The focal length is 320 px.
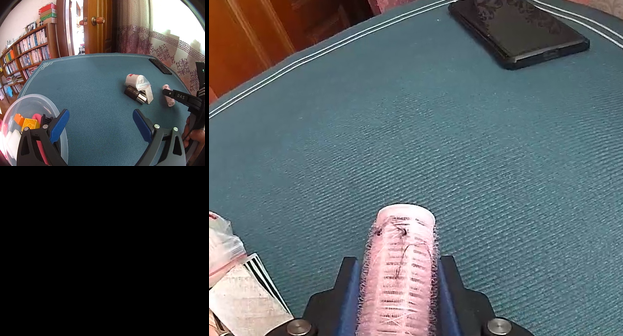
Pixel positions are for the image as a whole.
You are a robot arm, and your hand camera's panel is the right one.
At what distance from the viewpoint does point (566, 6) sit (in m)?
0.27

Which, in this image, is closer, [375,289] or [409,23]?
[375,289]

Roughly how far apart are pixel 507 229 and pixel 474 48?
0.573 ft

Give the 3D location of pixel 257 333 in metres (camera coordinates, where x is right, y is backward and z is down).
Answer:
(-0.073, -0.120, 0.077)

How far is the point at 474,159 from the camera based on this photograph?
168 millimetres

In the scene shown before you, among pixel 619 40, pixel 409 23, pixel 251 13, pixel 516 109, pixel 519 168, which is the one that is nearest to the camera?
pixel 519 168

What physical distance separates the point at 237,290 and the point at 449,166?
12.4cm

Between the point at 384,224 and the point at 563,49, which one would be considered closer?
the point at 384,224

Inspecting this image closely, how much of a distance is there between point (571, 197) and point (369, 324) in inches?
4.07

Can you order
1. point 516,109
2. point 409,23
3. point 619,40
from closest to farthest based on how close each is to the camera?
point 516,109
point 619,40
point 409,23

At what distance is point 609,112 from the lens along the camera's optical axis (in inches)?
6.43

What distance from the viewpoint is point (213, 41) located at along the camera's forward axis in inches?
16.77

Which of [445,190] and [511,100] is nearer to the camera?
[445,190]

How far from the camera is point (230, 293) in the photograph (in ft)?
0.39

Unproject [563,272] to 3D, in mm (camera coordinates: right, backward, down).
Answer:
(60, -114, 41)

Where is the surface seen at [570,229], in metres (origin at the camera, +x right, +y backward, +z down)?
(0.068, -0.125, 0.026)

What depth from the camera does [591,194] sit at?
0.13 meters

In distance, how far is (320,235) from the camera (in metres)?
0.16

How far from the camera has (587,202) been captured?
0.13m

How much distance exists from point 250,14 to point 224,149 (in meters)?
0.38

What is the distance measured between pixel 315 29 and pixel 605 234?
2.381 feet

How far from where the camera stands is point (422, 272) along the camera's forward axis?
10.8 cm

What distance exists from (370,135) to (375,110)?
0.03 metres
